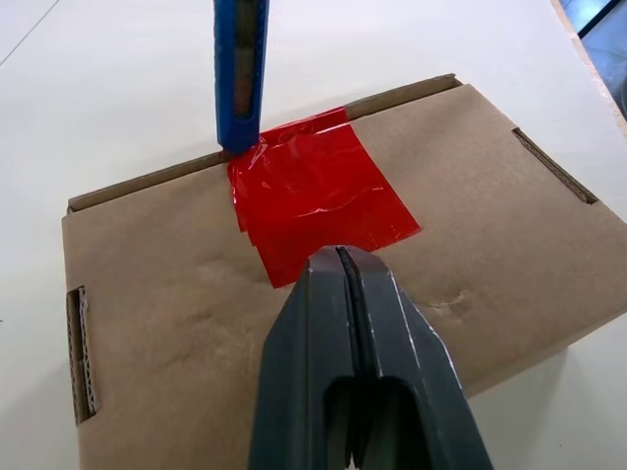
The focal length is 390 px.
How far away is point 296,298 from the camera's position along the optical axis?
0.072 metres

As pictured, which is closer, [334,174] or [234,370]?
[234,370]

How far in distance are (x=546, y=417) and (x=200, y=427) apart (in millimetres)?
115

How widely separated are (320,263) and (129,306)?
0.058 meters

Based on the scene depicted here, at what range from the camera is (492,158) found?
0.129 metres

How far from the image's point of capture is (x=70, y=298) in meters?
0.108

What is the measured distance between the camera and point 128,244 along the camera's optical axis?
11.5 centimetres

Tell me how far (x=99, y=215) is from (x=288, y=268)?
64 millimetres

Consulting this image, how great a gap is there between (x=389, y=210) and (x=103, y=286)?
0.086 metres

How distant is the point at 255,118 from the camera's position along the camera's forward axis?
0.429 feet

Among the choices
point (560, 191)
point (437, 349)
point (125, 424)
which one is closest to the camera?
point (437, 349)

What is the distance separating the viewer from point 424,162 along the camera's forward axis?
13.1 cm

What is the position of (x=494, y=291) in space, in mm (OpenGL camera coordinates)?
(48, -15, -102)

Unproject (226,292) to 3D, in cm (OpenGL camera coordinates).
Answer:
(-2.3, -1.6, -10.5)

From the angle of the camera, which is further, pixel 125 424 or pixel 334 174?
pixel 334 174

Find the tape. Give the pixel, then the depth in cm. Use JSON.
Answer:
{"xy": [316, 199], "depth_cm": 12.1}

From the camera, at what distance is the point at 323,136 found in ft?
0.453

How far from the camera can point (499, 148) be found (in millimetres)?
131
